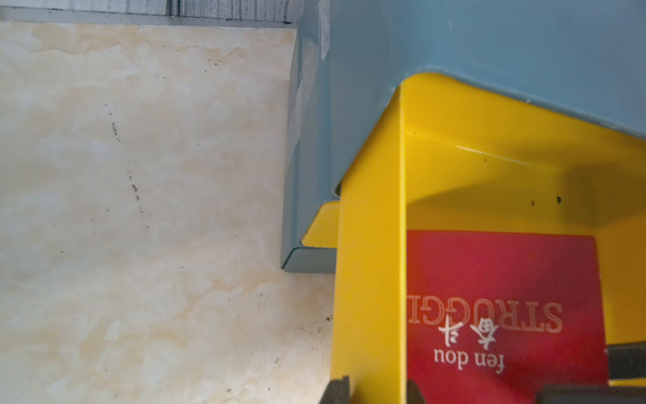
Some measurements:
1. So how far away from us is the red postcards located at (x=503, y=299) in this picture?
About 12.2cm from the camera.
2. For this image, determine the depth of the point at (x=183, y=247).
About 25.9cm from the camera.
3. 20cm: is the point at (x=170, y=318) farther than that from the camera? (yes/no)
yes
4. The point at (x=546, y=227) or the point at (x=540, y=329), farther from camera?
That would be the point at (x=546, y=227).
5. Identify whichever of the point at (x=213, y=12) and the point at (x=143, y=268) lies farther from the camera.
That's the point at (x=213, y=12).
6. Give the depth of the point at (x=268, y=168) relative to the camera.
The point at (x=268, y=168) sits about 30.2cm away.
